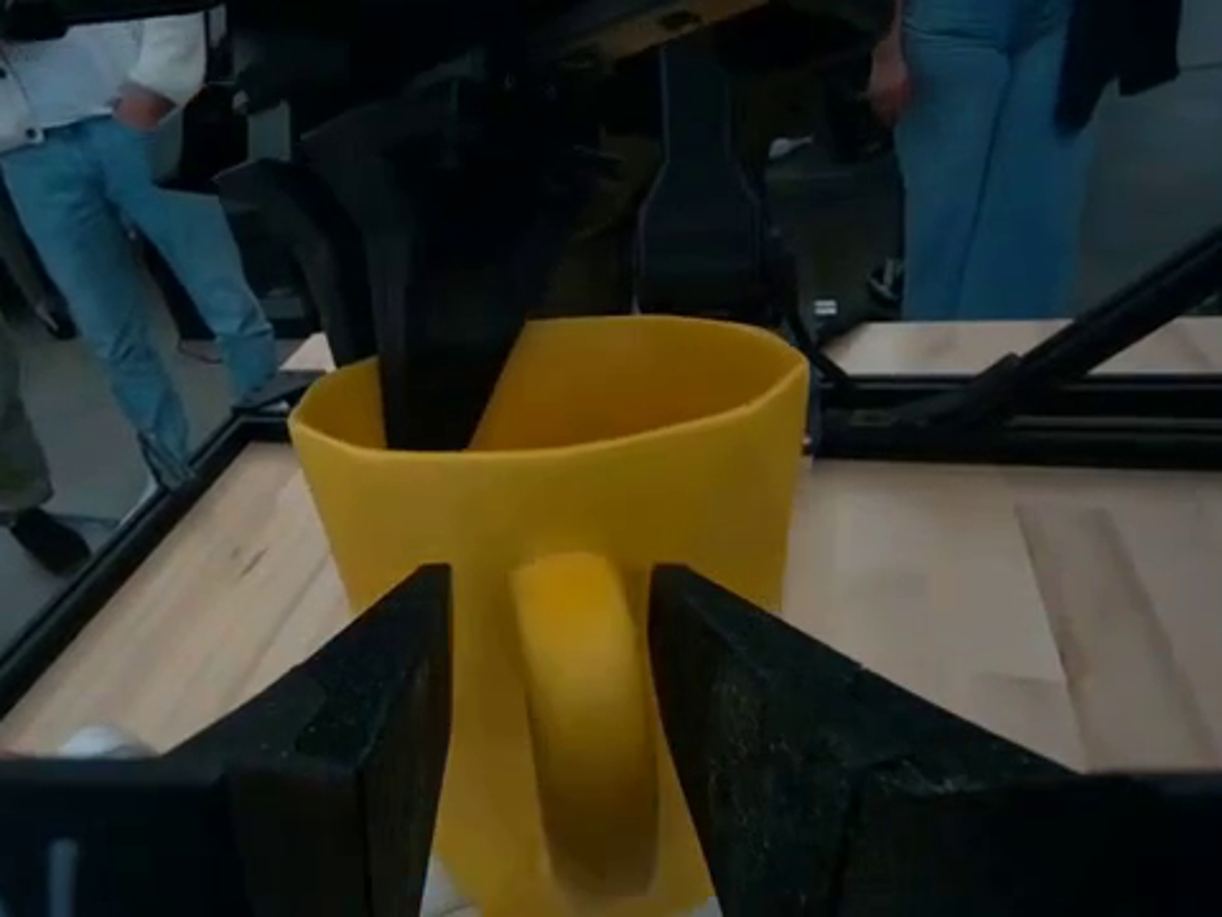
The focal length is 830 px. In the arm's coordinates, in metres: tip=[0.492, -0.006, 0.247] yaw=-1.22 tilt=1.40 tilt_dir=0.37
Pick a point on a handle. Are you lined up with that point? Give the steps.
Handle: at (576, 625)
Going straight down, the gripper lands at: (566, 609)
Offset right in the picture ~ 0.002 m
Offset up in the picture ~ -0.004 m
Picture right, in the arm's axes = (cos(yaw), sin(yaw)) = (cos(-1.22), sin(-1.22)) = (0.344, -0.939)
Picture up, in the arm's axes = (-sin(yaw), cos(yaw)) = (0.939, 0.344)
Move = offset right * picture right + offset up * picture up = 0.002 * (0.344, -0.939) + (-0.004) * (0.939, 0.344) = (-0.003, -0.003) m
Target = tip + move = (0.492, -0.006) + (-0.003, -0.003) = (0.489, -0.009) m
Length of the move = sqrt((-0.003)**2 + (-0.003)**2) = 0.004 m
Lined up (within 0.02 m)? 0.004 < 0.02, so yes
